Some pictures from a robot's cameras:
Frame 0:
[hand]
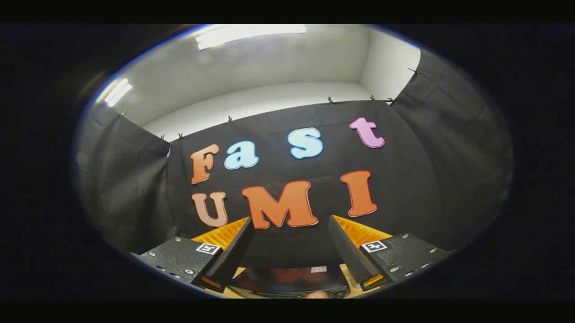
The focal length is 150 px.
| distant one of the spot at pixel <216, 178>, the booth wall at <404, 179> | the spot at pixel <216, 178> |
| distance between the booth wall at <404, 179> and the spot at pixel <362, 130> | 54.0 centimeters |
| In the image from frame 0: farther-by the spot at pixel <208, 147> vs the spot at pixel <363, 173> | 26.2 centimeters |
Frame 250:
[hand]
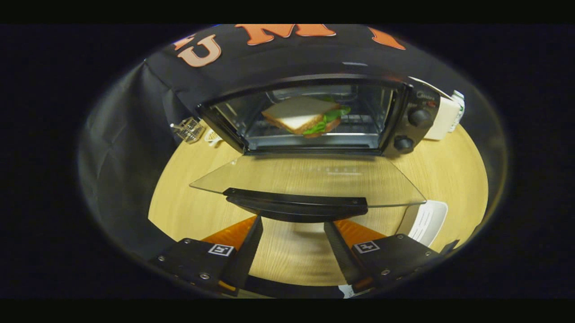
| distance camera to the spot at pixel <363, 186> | 25.2 centimeters |
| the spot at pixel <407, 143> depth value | 18.3 centimeters |
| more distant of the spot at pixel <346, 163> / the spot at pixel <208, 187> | the spot at pixel <208, 187> |
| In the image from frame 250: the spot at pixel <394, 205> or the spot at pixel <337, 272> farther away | the spot at pixel <394, 205> |
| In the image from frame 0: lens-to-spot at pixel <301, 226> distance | 82.4 centimeters |
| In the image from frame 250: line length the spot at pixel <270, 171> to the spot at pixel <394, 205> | 27.6 centimeters |
